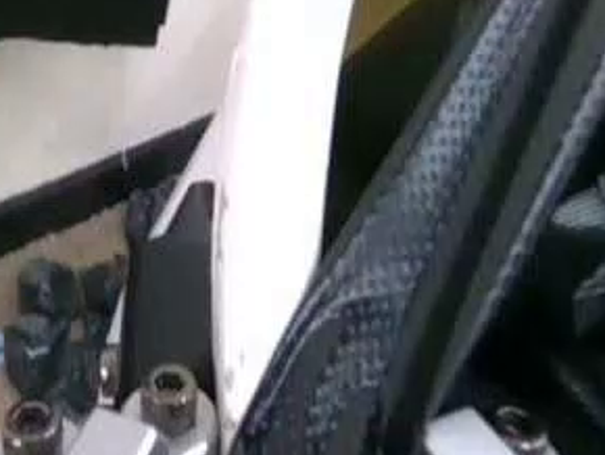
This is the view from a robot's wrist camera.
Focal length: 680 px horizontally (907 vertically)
Depth-wise, the spot at pixel column 101, row 40 or the spot at pixel column 119, row 174: which comes first?
=> The spot at pixel column 101, row 40 is closer to the camera.
Is the spot at pixel column 11, row 51 further away from the camera than the spot at pixel column 172, row 124? Yes or no?
=> No.
From where the camera sits, does the spot at pixel column 88, row 180 lie nearer than the spot at pixel column 28, row 92? Yes or no?
=> No.
how far is it the spot at pixel column 88, row 180 to the spot at pixel column 28, row 92
=> That's roughly 12.4 centimeters.
In three-dimensional space, how far apart are the spot at pixel column 172, row 124 and the spot at pixel column 11, row 51?
=> I get 19.5 centimeters.
